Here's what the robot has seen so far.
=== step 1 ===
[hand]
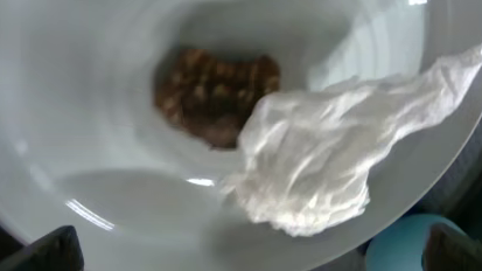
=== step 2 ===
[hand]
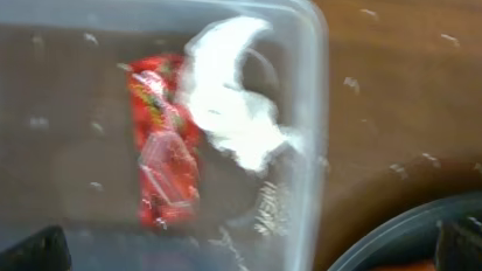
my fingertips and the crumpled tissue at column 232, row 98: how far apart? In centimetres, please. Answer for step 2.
19.7 cm

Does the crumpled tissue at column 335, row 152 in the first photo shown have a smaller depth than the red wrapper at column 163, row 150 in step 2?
Yes

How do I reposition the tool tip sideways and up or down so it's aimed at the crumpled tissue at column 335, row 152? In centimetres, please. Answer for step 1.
2.5 cm to the right; 0.9 cm up

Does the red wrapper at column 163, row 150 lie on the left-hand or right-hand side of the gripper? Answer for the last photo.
Left

